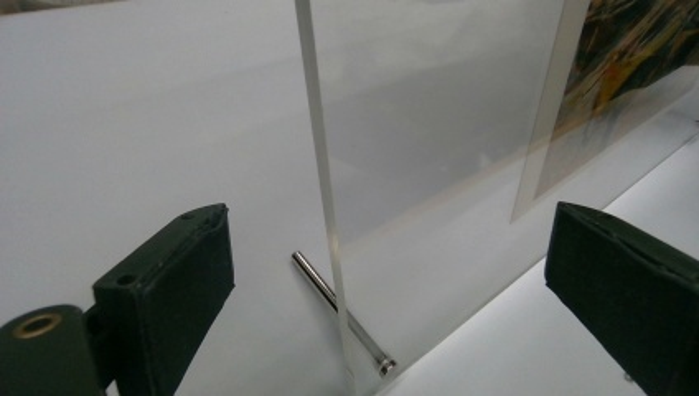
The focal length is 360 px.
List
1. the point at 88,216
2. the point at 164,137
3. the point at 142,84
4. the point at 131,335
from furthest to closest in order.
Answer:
1. the point at 142,84
2. the point at 164,137
3. the point at 88,216
4. the point at 131,335

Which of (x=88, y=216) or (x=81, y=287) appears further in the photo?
(x=88, y=216)

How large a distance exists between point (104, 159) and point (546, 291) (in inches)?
9.94

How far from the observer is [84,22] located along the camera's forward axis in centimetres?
31.8

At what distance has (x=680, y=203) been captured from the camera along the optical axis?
8.76 inches

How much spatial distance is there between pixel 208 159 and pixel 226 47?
143 millimetres

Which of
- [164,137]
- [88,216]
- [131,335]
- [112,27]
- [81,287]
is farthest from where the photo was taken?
[112,27]

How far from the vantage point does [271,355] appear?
0.475 feet

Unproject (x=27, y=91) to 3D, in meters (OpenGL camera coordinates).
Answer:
(-0.222, 0.074, -0.245)

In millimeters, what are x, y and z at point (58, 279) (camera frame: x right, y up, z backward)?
(-130, -36, -158)

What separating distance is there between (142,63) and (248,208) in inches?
7.04

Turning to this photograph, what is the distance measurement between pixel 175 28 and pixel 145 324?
0.339 m

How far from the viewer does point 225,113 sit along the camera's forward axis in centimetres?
24.6

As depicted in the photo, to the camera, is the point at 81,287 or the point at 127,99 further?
the point at 127,99

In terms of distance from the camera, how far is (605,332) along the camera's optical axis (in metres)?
0.079

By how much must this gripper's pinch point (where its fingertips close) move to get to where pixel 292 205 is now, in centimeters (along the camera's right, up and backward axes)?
(-4.1, 0.4, -8.3)

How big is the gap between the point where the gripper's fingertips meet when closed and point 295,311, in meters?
0.070

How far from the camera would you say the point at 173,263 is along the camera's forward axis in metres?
0.069

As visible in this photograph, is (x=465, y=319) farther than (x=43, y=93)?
No

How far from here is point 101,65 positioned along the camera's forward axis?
0.274m

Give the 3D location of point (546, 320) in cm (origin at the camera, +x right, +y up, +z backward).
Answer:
(9.1, -5.7, -16.4)

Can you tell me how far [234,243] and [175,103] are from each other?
131 millimetres

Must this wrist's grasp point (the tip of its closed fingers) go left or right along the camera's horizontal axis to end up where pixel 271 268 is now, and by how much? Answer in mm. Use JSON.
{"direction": "left", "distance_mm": 47}

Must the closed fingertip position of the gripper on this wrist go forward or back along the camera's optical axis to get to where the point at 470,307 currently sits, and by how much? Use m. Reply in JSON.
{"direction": "forward", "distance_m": 0.052}

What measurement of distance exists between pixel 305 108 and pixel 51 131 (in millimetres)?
160

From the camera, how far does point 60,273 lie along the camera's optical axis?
0.160m

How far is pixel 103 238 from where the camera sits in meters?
0.174
